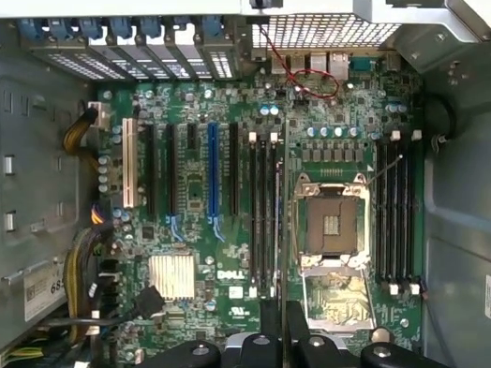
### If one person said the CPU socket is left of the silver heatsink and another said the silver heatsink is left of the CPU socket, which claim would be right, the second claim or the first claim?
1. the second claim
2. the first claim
1

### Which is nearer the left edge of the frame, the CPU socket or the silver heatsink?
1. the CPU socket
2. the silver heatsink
2

